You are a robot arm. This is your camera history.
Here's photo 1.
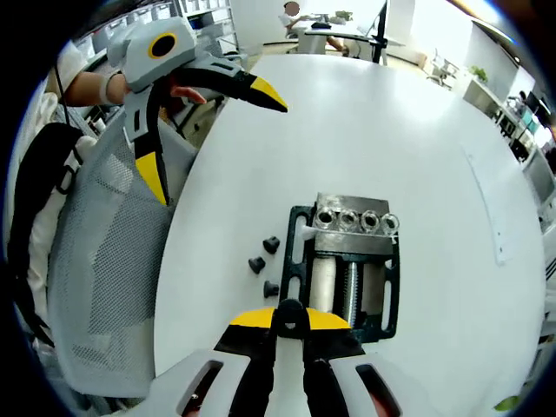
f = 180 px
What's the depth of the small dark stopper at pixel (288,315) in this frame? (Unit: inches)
4.4 inches
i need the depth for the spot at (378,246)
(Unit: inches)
6.4 inches
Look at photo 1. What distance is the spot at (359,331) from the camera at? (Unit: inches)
5.8 inches
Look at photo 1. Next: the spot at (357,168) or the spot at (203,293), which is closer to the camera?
The spot at (203,293)
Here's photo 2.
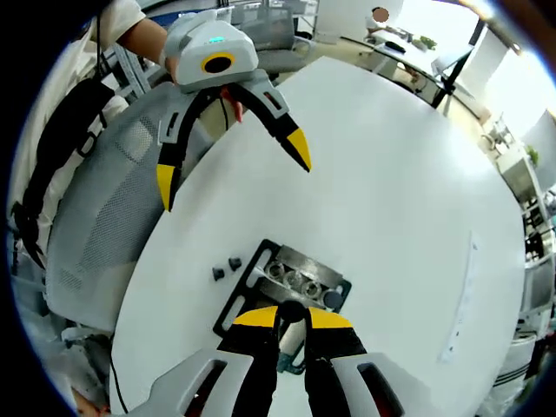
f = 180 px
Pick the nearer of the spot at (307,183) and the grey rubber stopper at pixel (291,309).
The grey rubber stopper at pixel (291,309)
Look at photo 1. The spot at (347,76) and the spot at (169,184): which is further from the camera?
The spot at (347,76)
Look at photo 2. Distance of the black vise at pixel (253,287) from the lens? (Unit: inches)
9.1 inches
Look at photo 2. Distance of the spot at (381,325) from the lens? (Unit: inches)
8.6 inches
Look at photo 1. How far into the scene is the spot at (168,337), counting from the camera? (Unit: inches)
6.8 inches
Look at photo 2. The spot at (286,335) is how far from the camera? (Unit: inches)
7.4 inches
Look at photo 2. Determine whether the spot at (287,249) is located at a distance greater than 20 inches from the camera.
No
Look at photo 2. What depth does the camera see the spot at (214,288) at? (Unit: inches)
9.0 inches
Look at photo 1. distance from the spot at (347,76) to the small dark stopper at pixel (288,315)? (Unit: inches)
22.5 inches
